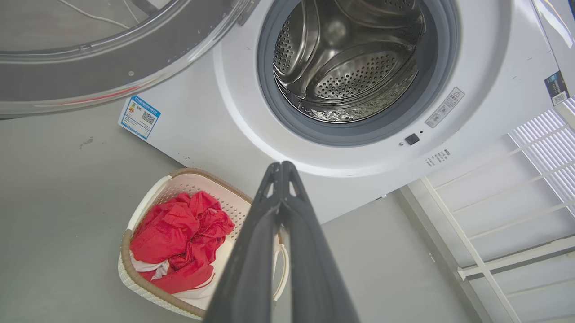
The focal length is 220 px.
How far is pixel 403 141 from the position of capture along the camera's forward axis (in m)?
0.478

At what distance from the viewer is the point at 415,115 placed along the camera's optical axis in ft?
1.439

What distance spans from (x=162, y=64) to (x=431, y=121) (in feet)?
1.562

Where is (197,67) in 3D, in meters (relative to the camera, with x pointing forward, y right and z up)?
(0.416, -0.168, 0.168)

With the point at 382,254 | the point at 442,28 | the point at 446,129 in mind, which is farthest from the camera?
the point at 382,254

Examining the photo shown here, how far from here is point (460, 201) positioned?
1.556 m

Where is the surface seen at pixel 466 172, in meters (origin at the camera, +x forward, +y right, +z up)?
(1.543, 1.290, -0.125)

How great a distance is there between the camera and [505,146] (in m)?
1.373

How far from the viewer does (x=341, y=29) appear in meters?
0.694

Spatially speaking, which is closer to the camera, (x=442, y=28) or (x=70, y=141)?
(x=442, y=28)

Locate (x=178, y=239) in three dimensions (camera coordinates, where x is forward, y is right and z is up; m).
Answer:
(0.414, -0.205, -0.160)

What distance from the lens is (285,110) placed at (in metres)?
0.475

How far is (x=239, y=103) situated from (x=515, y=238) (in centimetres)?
182.3

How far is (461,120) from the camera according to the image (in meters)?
0.419

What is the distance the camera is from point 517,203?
1293 mm

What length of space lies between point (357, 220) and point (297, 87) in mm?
737

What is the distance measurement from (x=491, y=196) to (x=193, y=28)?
1.921 metres

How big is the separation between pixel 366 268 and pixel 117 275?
90.5 centimetres

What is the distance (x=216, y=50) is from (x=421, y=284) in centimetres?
146.9

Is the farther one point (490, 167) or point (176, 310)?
point (490, 167)

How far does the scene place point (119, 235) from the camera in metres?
0.441

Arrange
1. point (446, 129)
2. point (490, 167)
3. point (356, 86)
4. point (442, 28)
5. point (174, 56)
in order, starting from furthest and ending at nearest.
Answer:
1. point (490, 167)
2. point (356, 86)
3. point (446, 129)
4. point (442, 28)
5. point (174, 56)

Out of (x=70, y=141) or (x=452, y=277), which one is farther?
(x=452, y=277)
